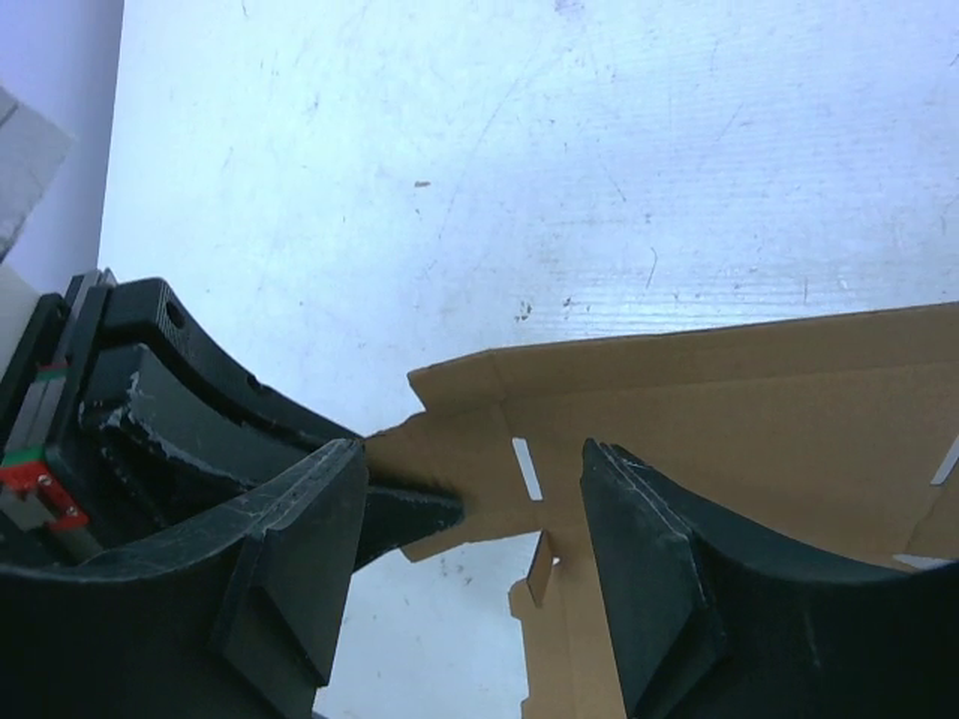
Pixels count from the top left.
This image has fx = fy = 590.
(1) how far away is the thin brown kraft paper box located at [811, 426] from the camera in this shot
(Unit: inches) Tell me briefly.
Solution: Maybe 6.5 inches.
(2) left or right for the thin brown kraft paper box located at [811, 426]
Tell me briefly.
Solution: From what I can see, right.
